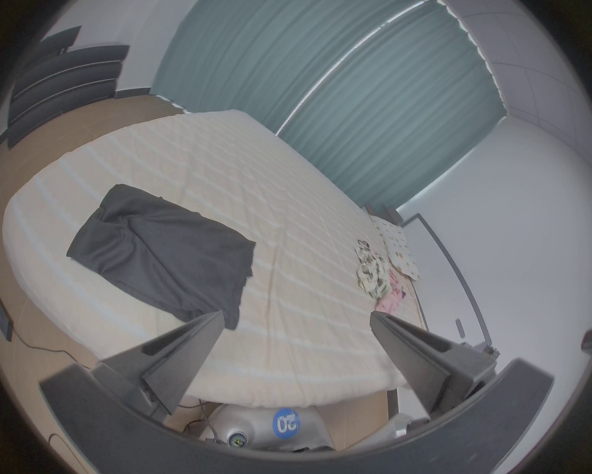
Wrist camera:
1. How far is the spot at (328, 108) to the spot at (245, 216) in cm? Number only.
146.3
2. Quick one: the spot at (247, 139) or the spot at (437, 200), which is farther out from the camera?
spot at (437, 200)
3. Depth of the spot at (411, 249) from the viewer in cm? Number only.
142.8
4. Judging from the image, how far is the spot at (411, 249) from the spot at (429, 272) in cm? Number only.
33.0
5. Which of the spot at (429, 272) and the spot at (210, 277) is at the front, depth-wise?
spot at (210, 277)
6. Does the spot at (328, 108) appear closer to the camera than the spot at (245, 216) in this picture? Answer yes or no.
No.
